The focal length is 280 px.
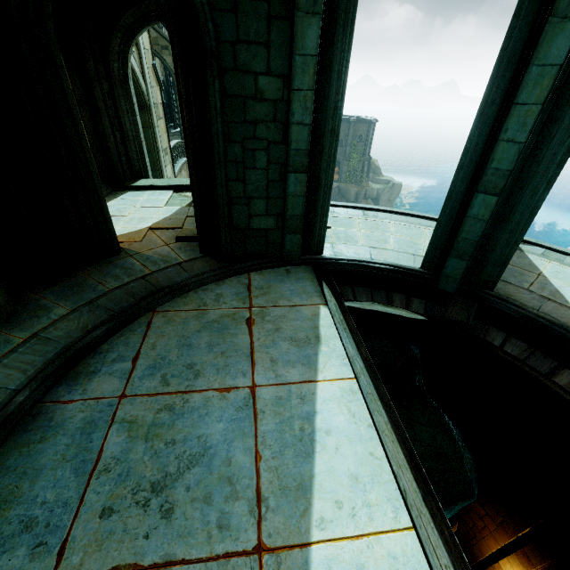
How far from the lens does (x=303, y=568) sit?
7.63 ft

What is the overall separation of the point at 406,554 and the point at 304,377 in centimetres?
194

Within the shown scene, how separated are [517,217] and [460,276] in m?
1.30

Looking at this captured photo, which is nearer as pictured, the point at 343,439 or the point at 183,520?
the point at 183,520

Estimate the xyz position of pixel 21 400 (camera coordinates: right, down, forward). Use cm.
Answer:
(-303, 133, 328)

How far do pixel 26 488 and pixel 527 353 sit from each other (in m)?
7.22

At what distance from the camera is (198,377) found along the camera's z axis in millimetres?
3789

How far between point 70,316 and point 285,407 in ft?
12.2

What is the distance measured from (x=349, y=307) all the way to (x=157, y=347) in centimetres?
362

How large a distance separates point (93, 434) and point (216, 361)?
1558 mm

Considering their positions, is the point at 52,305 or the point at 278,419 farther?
the point at 52,305

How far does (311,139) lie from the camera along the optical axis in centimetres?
495

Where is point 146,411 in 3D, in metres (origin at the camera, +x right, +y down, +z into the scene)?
(-1.63, 1.50, 3.36)

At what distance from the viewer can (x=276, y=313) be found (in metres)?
4.94

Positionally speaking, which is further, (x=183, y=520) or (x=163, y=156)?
(x=163, y=156)

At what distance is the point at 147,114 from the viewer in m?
12.5

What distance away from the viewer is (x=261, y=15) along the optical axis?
397 cm

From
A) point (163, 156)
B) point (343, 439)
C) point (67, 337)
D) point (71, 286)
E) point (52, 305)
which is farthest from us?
point (163, 156)

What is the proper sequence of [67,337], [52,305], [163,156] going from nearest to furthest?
[67,337] → [52,305] → [163,156]

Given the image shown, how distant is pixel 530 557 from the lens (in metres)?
8.66

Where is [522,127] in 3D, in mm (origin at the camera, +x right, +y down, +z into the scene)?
(3403, -2254, 4086)

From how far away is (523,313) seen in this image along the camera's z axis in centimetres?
515

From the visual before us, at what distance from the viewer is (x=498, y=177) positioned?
177 inches
